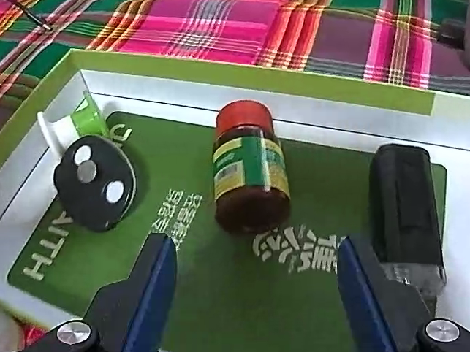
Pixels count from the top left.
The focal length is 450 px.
The length of the brown jar is about 6.0 cm.
The brown jar is roughly 2.9 cm across.
The brown jar is at a depth of 17.3 cm.
